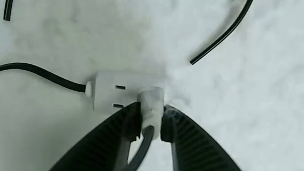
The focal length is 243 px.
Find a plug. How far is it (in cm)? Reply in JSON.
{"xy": [151, 99], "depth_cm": 13.1}
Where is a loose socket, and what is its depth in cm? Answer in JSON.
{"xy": [113, 92], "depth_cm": 16.3}
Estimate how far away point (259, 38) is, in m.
0.16
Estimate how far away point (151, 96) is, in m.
0.13
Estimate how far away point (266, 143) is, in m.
0.16
